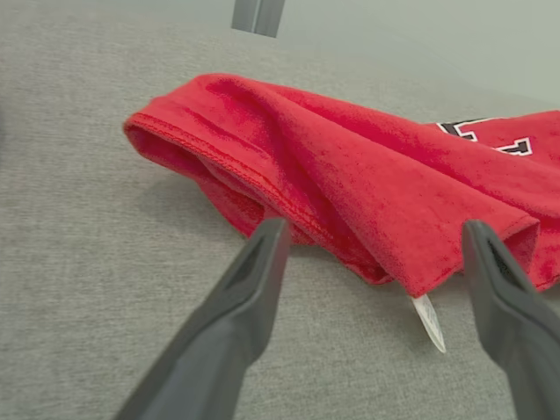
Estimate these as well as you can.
excess range of the surface at (x=425, y=311) relative to the surface at (x=272, y=286) (mm):
98
the surface at (x=4, y=142) → the garment @ (x=373, y=173) length (mm):
178
the garment @ (x=373, y=173) z-depth (mm):
186
range to the surface at (x=47, y=330) (mm):
171
the surface at (x=280, y=343)/the surface at (x=4, y=142) closer to camera:
surface at (x=280, y=343)
the surface at (x=286, y=184) camera distance (mm):
198
